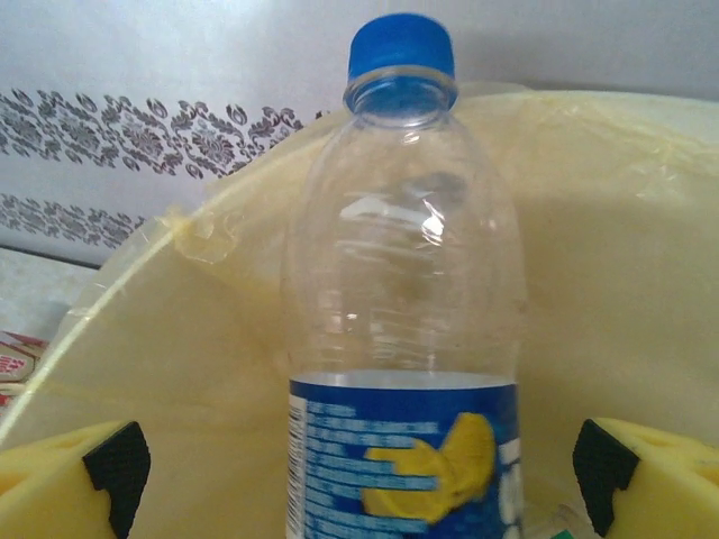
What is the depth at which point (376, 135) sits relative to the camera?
0.136 m

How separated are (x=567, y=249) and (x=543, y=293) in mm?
30

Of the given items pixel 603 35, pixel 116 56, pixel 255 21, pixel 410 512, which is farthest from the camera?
pixel 116 56

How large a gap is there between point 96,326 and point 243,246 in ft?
0.153

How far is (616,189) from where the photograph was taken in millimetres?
155

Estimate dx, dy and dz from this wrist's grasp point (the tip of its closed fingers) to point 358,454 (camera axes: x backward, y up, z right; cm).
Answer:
(-1.0, -0.7, -0.1)

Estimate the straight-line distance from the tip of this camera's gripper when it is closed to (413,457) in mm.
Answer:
15

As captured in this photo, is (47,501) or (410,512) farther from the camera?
(410,512)

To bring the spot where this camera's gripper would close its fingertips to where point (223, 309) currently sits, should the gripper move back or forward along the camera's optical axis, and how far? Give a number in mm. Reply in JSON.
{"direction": "forward", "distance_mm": 52}

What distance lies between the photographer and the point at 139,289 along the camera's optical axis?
0.398 feet

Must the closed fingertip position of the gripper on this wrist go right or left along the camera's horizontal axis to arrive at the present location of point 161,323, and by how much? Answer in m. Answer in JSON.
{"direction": "left", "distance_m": 0.059}

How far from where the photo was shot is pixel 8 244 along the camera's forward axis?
57.6 centimetres

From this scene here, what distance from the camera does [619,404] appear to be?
0.743 ft

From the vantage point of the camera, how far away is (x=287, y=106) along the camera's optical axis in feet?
0.835

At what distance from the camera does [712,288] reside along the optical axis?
0.159 m

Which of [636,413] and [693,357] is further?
[636,413]

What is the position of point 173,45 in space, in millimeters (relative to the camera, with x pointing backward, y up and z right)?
(-242, 127, -103)

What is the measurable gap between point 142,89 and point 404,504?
28.7cm

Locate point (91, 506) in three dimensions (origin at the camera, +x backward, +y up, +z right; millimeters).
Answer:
(-75, -40, -46)

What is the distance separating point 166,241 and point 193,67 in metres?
0.173

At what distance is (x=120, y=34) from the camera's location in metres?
0.246

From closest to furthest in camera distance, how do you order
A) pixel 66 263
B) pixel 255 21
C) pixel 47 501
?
pixel 47 501 < pixel 255 21 < pixel 66 263

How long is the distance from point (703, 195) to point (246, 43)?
21.3 centimetres

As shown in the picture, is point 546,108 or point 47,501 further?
point 546,108

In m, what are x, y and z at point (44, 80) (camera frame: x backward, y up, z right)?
(-0.297, 0.132, -0.214)

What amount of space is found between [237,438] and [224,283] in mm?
72

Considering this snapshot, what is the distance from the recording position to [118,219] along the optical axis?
0.434 meters
